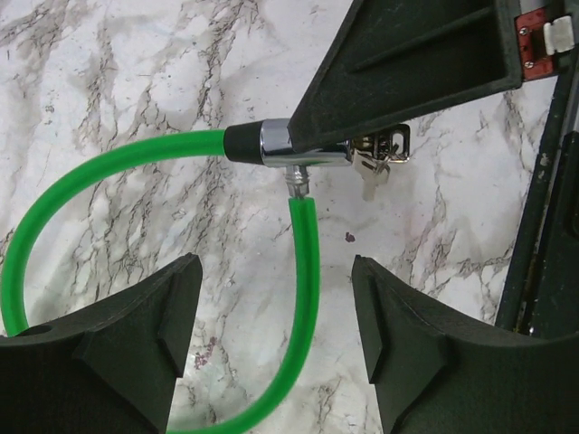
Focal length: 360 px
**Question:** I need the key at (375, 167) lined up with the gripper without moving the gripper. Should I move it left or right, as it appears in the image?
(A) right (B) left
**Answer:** B

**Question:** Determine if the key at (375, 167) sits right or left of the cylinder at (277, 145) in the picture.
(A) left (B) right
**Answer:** B

